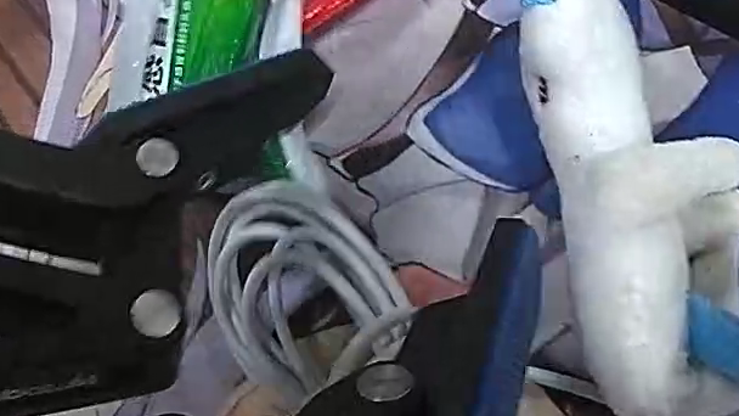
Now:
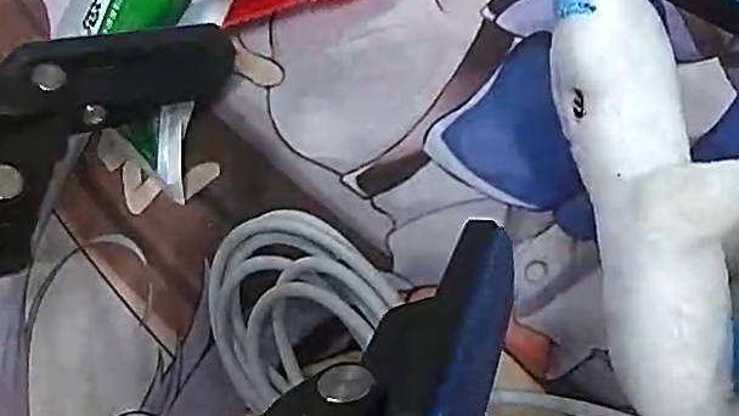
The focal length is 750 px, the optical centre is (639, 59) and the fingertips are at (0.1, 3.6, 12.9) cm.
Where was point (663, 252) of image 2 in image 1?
[618, 229]
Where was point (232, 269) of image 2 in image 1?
[230, 237]
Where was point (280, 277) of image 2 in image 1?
[275, 246]
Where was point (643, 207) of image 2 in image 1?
[601, 186]
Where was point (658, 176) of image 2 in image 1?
[616, 157]
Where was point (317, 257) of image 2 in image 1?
[313, 227]
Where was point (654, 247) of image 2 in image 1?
[610, 224]
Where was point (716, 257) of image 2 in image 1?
[672, 234]
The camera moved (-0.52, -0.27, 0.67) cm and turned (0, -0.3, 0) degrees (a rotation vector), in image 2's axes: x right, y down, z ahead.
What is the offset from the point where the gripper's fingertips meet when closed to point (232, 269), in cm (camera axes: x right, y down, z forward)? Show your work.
In image 1: (230, 237)
Lens distortion: too large to triangulate
Depth ≈ 13.5 cm
Right of the camera ≈ -8.5 cm
Down from the camera ≈ 4.4 cm
From the fingertips = (right, down, depth) − fingertips = (-8.5, 4.4, 13.5) − (0.1, 3.6, 12.9) = (-8.6, 0.8, 0.6) cm
Would closing now pinch that exact spot? no
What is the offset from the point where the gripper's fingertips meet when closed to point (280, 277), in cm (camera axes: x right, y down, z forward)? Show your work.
In image 1: (275, 246)
Lens distortion: too large to triangulate
Depth ≈ 13.6 cm
Right of the camera ≈ -7.4 cm
Down from the camera ≈ 4.5 cm
From the fingertips = (right, down, depth) − fingertips = (-7.4, 4.5, 13.6) − (0.1, 3.6, 12.9) = (-7.5, 0.9, 0.7) cm
Would closing now pinch that exact spot? no
